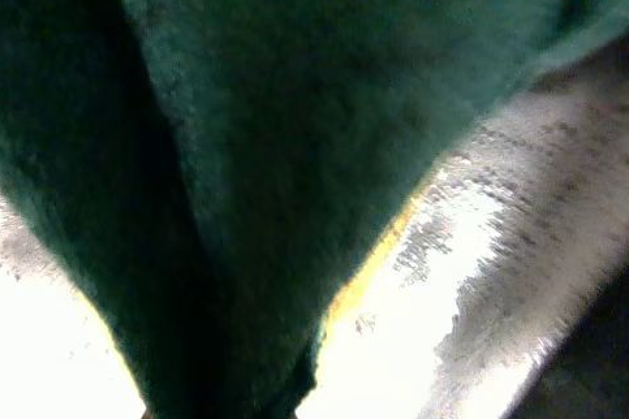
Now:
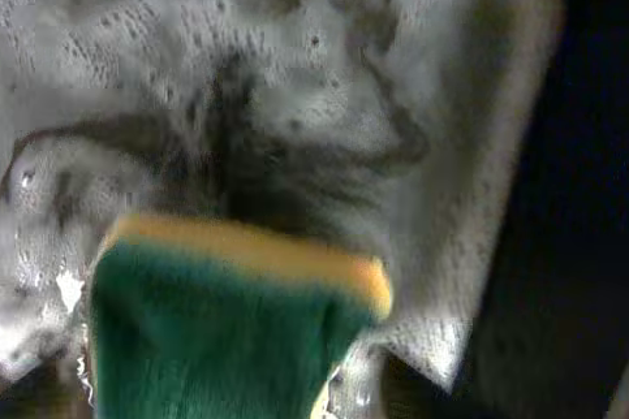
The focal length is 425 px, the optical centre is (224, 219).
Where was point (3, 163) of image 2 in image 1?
out of view
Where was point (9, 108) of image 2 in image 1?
out of view
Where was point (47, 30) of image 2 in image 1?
out of view
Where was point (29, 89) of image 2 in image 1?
out of view
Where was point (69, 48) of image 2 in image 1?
out of view
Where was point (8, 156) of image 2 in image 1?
out of view
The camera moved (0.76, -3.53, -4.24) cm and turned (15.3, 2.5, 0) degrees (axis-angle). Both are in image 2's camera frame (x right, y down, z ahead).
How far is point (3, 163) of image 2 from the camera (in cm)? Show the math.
In image 1: out of view, so can't triangulate
Estimated depth ≈ 10.4 cm
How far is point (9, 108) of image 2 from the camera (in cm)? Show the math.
In image 1: out of view, so can't triangulate
Estimated depth ≈ 10.1 cm
